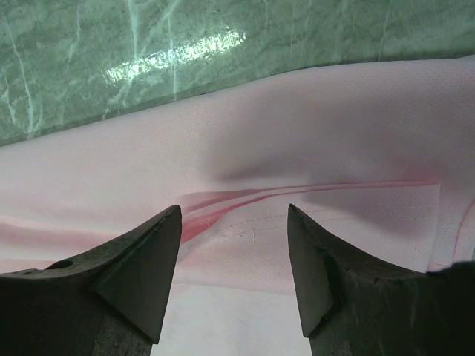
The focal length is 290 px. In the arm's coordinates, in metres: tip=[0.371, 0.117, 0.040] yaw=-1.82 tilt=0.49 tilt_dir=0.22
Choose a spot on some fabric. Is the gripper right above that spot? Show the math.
Fabric: pixel (364, 144)
Going straight down, the gripper lands at: (244, 190)
Offset right in the picture ≈ 0.061 m
Offset up in the picture ≈ 0.033 m
Picture right, in the arm's axes = (cos(yaw), sin(yaw)) = (cos(-1.82), sin(-1.82)) = (-0.247, -0.969)
Picture up, in the arm's axes = (-sin(yaw), cos(yaw)) = (0.969, -0.247)
Move = offset right * picture right + offset up * picture up = 0.061 * (-0.247, -0.969) + 0.033 * (0.969, -0.247) = (0.017, -0.067) m
New position = tip + move = (0.371, 0.117) + (0.017, -0.067) = (0.388, 0.050) m
Distance to move = sqrt(0.017^2 + (-0.067)^2) = 0.069 m
Lined up (within 0.02 m)? 0.069 >= 0.02, so no
